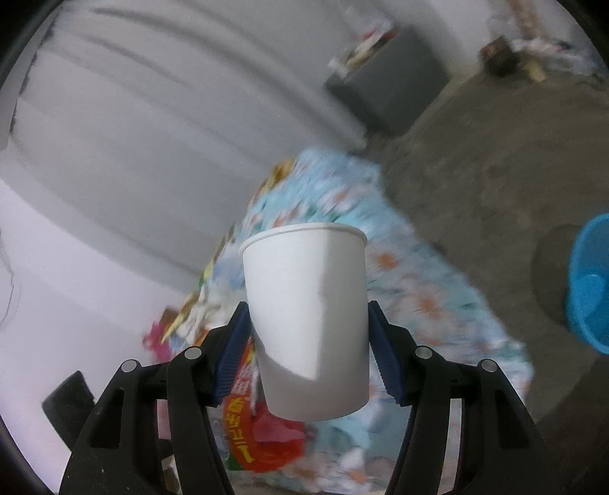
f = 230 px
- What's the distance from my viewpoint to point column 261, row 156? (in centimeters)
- Close to 112.0 centimeters.
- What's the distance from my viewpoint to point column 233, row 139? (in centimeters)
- Close to 102.6 centimeters.
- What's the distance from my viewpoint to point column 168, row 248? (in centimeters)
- Close to 129.6 centimeters.
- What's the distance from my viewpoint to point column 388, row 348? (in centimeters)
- Close to 8.5 centimeters.
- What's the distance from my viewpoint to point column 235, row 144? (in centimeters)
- Close to 104.4 centimeters.
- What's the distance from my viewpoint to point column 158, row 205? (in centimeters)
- Close to 111.7 centimeters.
